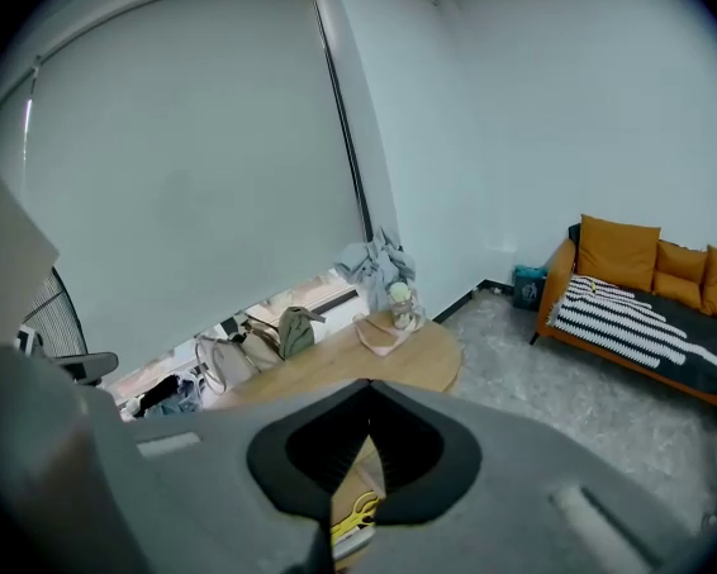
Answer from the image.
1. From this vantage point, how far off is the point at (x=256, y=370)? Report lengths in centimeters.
It's about 72.6 centimeters away.
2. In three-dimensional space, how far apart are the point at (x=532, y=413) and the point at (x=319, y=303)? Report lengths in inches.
It comes to 50.6 inches.
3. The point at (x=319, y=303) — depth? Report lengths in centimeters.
117.8 centimeters.
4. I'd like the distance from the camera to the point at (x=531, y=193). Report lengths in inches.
Around 38.5 inches.
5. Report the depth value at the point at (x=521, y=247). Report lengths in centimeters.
Close to 120.2 centimeters.
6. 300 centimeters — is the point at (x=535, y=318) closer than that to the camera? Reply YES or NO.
YES
